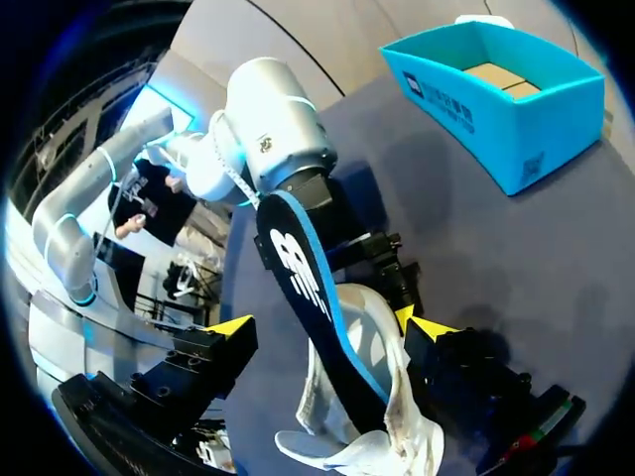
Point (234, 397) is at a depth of 33 centimeters.
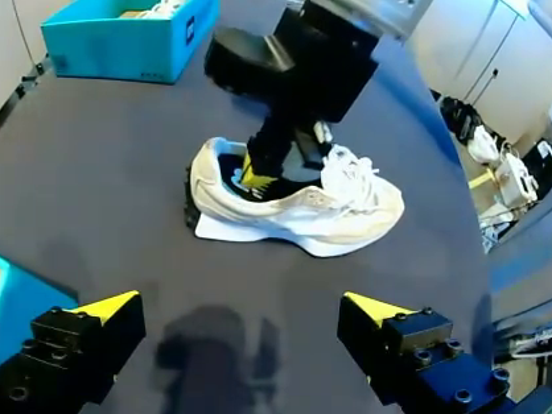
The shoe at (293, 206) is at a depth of 28 centimeters.
